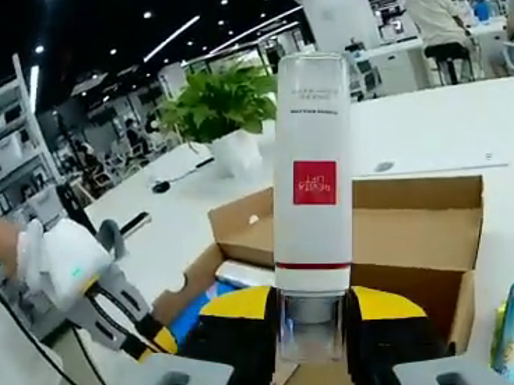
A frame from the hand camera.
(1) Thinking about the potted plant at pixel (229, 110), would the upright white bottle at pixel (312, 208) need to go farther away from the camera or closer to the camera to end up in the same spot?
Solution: Farther.
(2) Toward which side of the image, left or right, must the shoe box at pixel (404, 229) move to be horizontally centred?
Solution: Left.
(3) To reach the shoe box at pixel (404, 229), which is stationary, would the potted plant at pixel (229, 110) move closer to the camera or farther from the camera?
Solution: Closer.
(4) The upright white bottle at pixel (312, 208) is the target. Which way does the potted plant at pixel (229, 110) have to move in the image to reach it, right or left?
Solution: Right.
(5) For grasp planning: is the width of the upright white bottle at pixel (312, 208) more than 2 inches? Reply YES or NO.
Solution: NO.
